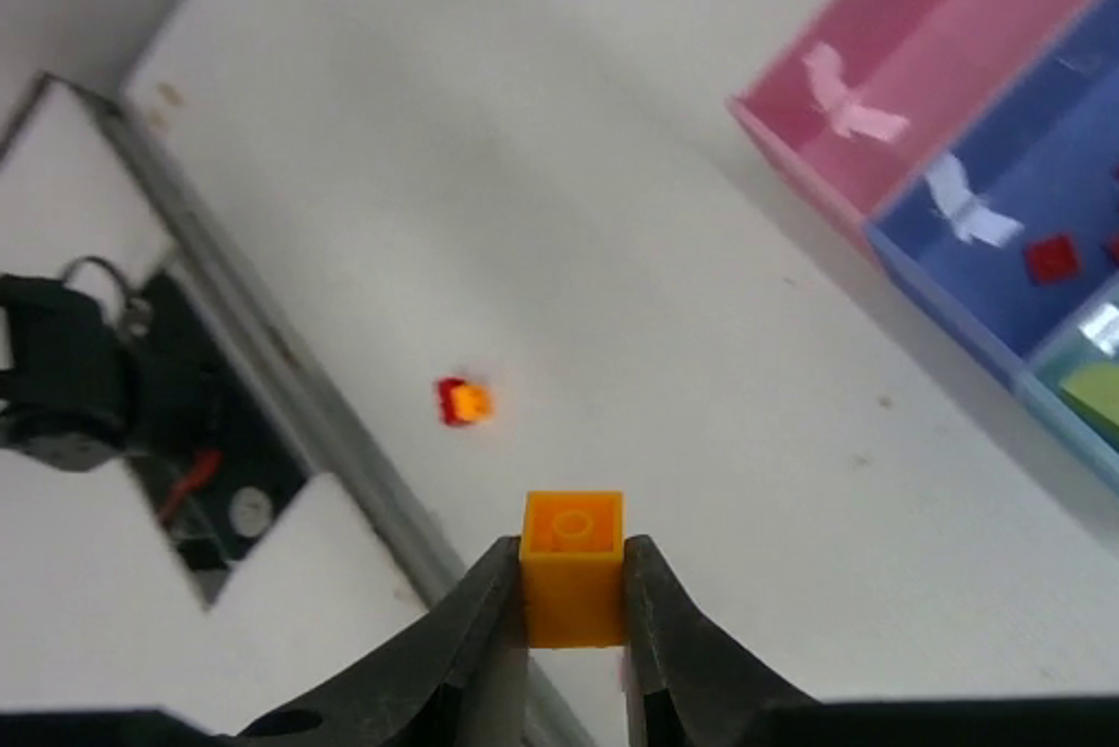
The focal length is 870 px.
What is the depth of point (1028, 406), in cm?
32.0
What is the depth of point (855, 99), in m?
0.380
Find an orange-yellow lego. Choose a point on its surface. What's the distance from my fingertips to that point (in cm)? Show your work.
Where the fingertips would meet: at (578, 556), depth: about 14.9 cm
Orange-yellow lego: at (572, 535), depth: about 13.7 cm
Forward = object depth - fingertip depth = 13.7 - 14.9 = -1.2 cm
Right of the fingertips: about 0.0 cm
Down from the fingertips: about -0.5 cm
Straight-line distance = sqrt(forward^2 + right^2 + down^2) = sqrt((-1.2)^2 + 0.0^2 + (-0.5)^2) = 1.3 cm
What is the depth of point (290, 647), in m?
0.494
